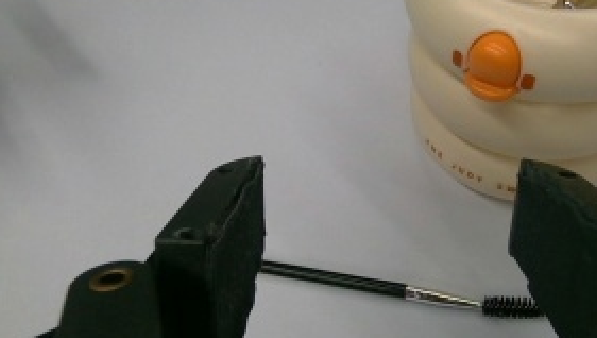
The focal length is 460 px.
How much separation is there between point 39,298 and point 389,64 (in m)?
0.21

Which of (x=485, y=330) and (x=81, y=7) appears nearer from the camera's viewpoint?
(x=485, y=330)

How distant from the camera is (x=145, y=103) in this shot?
290 millimetres

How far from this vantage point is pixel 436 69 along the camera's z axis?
0.541 ft

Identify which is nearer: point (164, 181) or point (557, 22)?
point (557, 22)

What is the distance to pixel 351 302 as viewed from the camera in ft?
0.63

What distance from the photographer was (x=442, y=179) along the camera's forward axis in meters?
0.21

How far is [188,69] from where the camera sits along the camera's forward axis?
0.30m

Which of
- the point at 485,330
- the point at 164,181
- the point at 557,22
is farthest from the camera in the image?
the point at 164,181

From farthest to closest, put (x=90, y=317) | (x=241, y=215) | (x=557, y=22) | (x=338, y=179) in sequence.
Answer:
(x=338, y=179) → (x=557, y=22) → (x=241, y=215) → (x=90, y=317)

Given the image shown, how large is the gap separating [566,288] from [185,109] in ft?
0.78

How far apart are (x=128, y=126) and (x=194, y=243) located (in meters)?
0.23

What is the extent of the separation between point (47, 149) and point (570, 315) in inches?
11.48

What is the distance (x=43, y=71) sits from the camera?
1.095ft

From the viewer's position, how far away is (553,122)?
145 mm

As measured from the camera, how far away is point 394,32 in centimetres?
27.0

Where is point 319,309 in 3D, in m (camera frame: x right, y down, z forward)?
(0.009, 0.058, 0.194)

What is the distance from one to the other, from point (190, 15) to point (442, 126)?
21.6cm

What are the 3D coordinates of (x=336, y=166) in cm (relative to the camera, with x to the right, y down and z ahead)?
(2.0, -0.1, 22.9)

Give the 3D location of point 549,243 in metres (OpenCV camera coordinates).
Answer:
(0.046, 0.014, 0.081)

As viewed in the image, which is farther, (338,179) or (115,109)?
(115,109)

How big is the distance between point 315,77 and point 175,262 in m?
0.21

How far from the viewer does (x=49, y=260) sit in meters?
0.24
